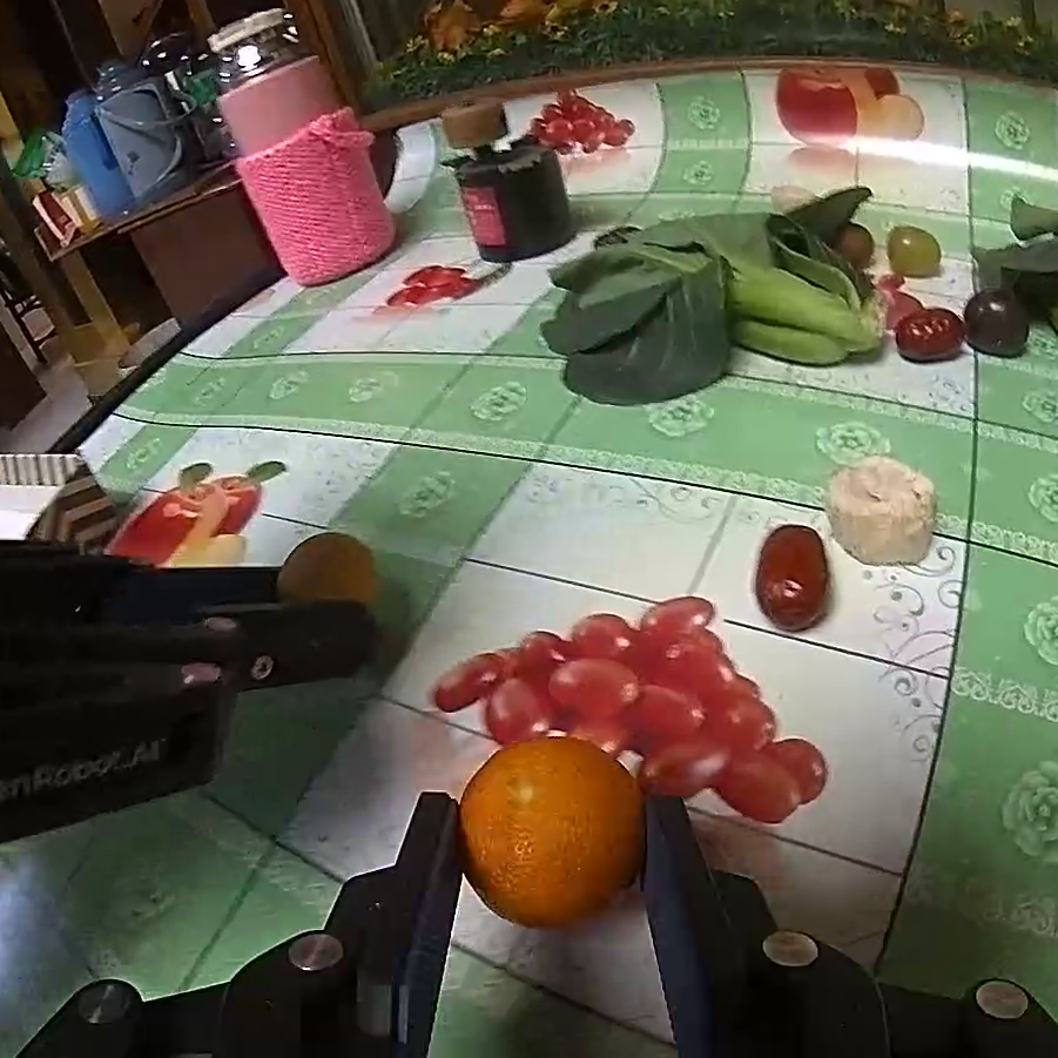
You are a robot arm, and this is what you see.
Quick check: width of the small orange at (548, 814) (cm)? 2.8cm.
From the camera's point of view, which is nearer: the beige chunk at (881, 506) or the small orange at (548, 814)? The small orange.
